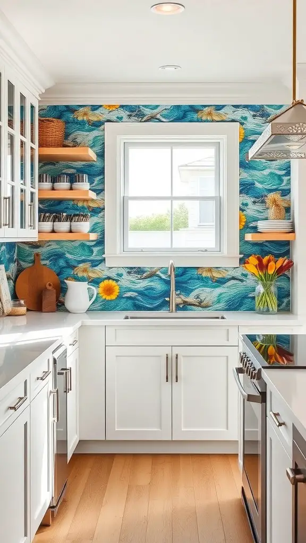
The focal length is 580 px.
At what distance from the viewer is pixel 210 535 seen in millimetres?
2787

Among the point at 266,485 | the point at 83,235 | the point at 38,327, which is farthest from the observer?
the point at 83,235

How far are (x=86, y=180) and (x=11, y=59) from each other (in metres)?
1.09

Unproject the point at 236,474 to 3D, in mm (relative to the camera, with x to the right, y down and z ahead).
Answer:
(514, 1253, 3564)

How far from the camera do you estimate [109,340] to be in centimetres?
387

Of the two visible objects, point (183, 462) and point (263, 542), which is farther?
point (183, 462)

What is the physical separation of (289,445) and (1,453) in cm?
97

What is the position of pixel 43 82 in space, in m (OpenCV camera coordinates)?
(-0.74, -1.27, 3.90)

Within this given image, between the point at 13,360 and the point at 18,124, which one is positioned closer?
the point at 13,360

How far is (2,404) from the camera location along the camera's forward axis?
2.01 meters

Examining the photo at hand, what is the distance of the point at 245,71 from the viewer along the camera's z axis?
12.8 ft

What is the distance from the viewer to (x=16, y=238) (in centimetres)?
340

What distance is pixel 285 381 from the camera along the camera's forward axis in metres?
2.05

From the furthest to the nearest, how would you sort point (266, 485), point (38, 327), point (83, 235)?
point (83, 235), point (38, 327), point (266, 485)

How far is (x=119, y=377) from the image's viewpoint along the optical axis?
3.87 metres

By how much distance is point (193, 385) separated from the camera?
12.6 feet

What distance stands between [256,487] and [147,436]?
1.56 m

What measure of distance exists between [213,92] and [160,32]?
116 cm

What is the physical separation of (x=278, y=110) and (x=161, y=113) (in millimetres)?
870

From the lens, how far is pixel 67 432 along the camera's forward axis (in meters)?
3.29

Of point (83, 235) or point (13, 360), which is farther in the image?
point (83, 235)

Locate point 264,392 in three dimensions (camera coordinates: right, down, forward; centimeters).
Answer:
(43, 47, 225)

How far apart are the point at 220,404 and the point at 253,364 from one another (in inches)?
56.5
